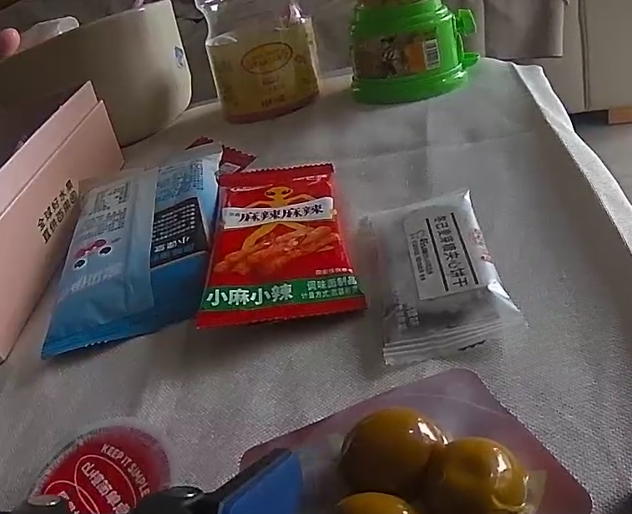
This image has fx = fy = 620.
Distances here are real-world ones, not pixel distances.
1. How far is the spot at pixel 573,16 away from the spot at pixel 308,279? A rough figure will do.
1.43 meters
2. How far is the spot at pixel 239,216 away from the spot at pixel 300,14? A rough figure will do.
0.21 meters
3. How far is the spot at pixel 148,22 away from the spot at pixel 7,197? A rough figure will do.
0.22 meters
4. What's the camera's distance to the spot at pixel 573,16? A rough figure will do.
1.38 meters
